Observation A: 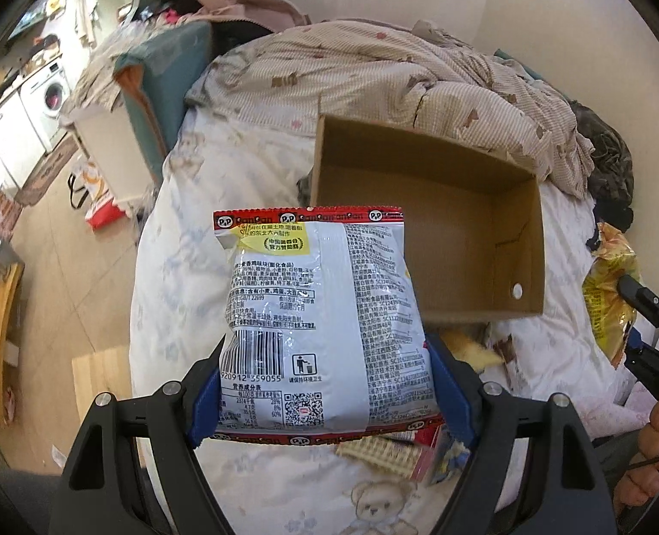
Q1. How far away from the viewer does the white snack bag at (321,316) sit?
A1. The white snack bag at (321,316) appears at a camera distance of 9.5 centimetres.

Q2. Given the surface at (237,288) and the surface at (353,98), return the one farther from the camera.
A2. Between the surface at (237,288) and the surface at (353,98), the more distant from the lens is the surface at (353,98).

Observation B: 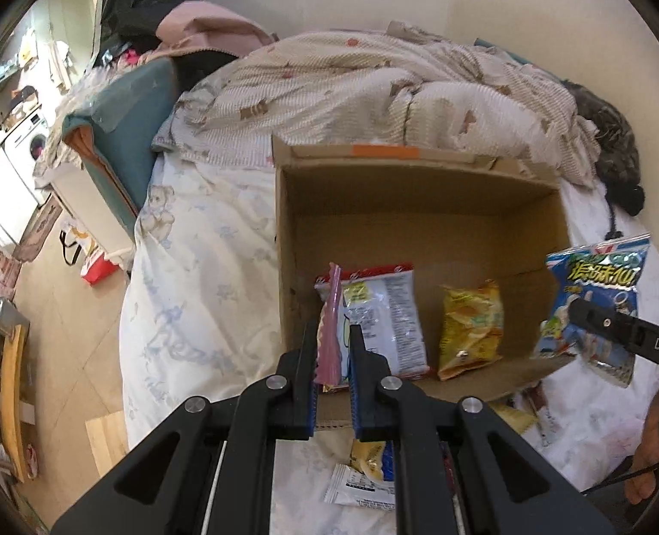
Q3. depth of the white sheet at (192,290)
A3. From where the picture was taken, the white sheet at (192,290) is about 29.3 centimetres away.

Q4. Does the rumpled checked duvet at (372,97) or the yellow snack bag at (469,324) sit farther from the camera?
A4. From the camera's viewpoint, the farther of the rumpled checked duvet at (372,97) and the yellow snack bag at (469,324) is the rumpled checked duvet.

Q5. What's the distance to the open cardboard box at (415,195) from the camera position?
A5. From the viewpoint of this photo, the open cardboard box at (415,195) is 23.0 centimetres away.

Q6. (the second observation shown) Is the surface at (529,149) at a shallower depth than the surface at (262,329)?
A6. No.

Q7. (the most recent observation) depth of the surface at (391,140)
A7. The distance between the lens and the surface at (391,140) is 43.5 centimetres.

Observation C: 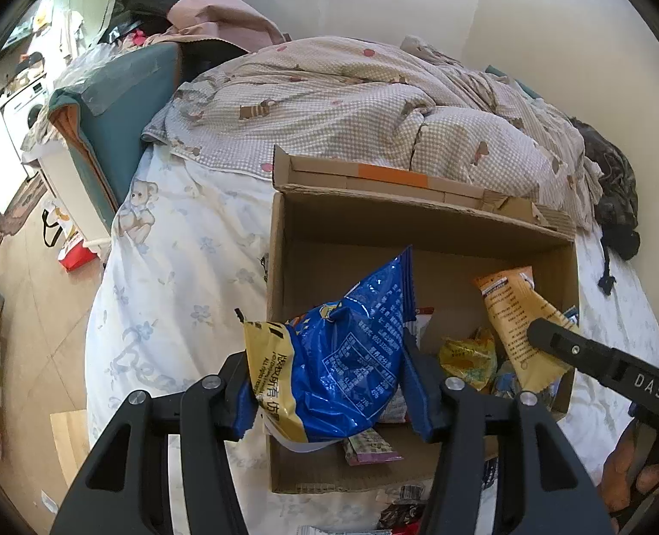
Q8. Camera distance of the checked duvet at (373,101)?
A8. From where the picture was taken, the checked duvet at (373,101) is about 38.6 centimetres away.

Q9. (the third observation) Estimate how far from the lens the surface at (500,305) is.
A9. The surface at (500,305) appears at a camera distance of 15.2 centimetres.

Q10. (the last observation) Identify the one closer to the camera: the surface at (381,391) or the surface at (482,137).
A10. The surface at (381,391) and the surface at (482,137) differ in depth, and the closer of them is the surface at (381,391).

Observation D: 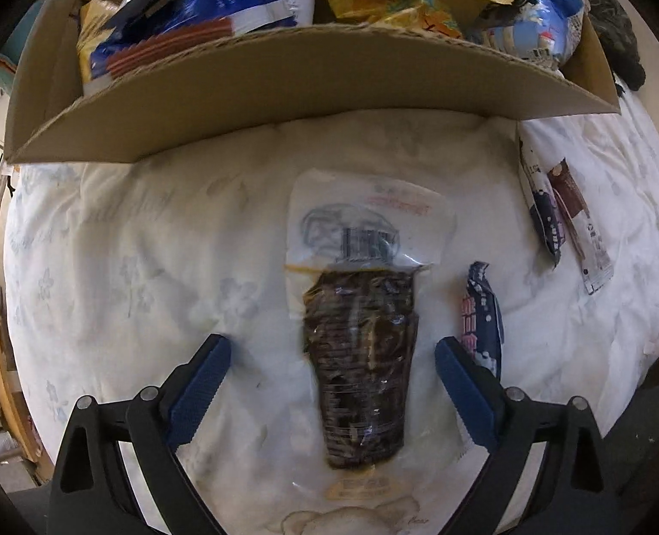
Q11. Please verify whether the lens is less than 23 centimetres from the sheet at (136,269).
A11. Yes.

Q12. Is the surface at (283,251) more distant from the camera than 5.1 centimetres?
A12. Yes.

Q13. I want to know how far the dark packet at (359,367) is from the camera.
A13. The z-distance from the camera to the dark packet at (359,367) is 10.4 centimetres.

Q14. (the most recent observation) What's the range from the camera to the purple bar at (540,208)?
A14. The distance from the camera to the purple bar at (540,208) is 11.1 centimetres.

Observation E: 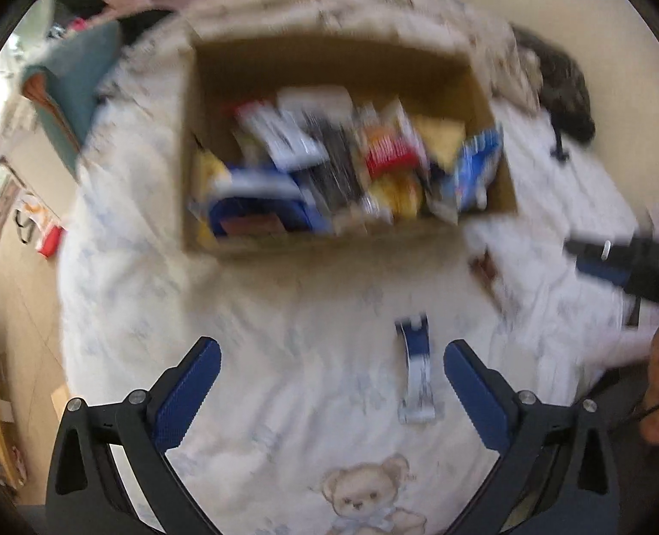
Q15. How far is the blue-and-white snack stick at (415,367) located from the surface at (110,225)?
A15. The real-world distance between the blue-and-white snack stick at (415,367) and the surface at (110,225) is approximately 34.8 centimetres.

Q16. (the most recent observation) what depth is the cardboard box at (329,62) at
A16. The estimated depth of the cardboard box at (329,62) from the camera is 20.5 centimetres.

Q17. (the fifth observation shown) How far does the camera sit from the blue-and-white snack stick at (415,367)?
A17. Relative to the camera, the blue-and-white snack stick at (415,367) sits at a depth of 19.4 centimetres.

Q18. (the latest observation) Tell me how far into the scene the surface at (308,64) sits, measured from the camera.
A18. The estimated depth of the surface at (308,64) from the camera is 20.4 centimetres.

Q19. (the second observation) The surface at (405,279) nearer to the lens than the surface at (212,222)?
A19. Yes.

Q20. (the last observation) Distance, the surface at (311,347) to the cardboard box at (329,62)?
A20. Between the surface at (311,347) and the cardboard box at (329,62), the distance is 26.9 centimetres.

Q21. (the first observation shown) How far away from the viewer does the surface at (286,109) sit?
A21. The photo places the surface at (286,109) at a depth of 48.9 centimetres.

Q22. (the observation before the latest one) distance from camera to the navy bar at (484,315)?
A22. The navy bar at (484,315) has a depth from the camera of 9.8 centimetres.

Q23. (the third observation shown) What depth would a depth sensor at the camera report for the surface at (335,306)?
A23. The surface at (335,306) sits 10.2 centimetres from the camera.

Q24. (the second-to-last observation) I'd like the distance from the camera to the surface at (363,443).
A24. Seen from the camera, the surface at (363,443) lies at a depth of 9.3 centimetres.

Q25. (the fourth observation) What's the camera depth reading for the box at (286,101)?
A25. The distance between the lens and the box at (286,101) is 9.3 centimetres.

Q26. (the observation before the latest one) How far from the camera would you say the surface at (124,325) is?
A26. From where the picture was taken, the surface at (124,325) is about 10.0 centimetres away.

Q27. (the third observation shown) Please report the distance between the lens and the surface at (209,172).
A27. The range from the camera to the surface at (209,172) is 37.6 centimetres.

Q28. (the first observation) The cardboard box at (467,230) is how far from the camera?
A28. Measured from the camera, the cardboard box at (467,230) is 33.6 centimetres away.

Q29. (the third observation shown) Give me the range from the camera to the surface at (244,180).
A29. In camera coordinates, the surface at (244,180) has a depth of 38.2 centimetres.

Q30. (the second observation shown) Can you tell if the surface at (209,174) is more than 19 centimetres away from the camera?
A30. Yes.

